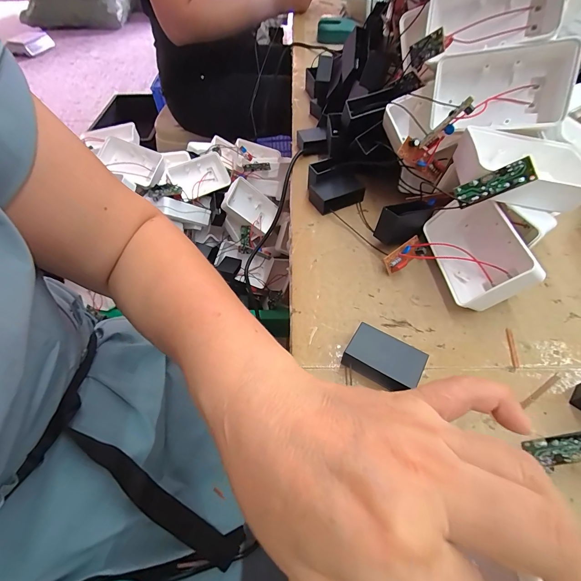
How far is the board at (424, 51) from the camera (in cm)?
25.4
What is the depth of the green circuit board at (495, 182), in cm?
21.1
